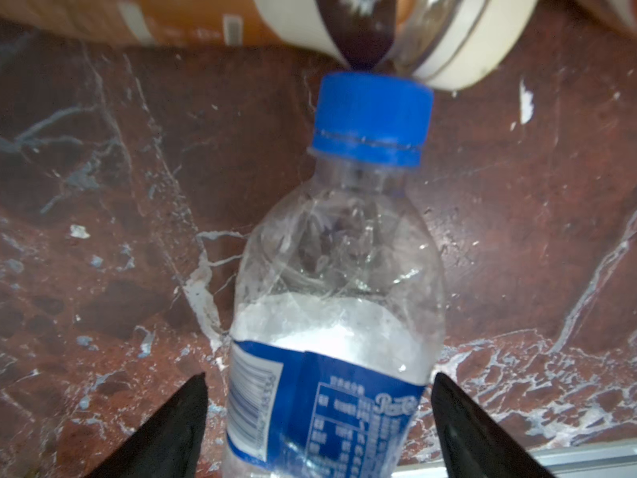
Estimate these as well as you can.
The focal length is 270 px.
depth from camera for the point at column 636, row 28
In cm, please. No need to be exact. 7 cm from the camera.
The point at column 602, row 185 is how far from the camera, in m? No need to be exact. Maybe 0.11 m.
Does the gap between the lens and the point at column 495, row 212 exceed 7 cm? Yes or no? Yes
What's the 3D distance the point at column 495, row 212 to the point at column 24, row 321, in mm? Roughly 195 mm.
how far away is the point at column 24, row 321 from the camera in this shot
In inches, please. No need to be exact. I'd estimate 4 in.
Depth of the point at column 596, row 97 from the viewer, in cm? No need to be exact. The point at column 596, row 97 sits about 9 cm away.
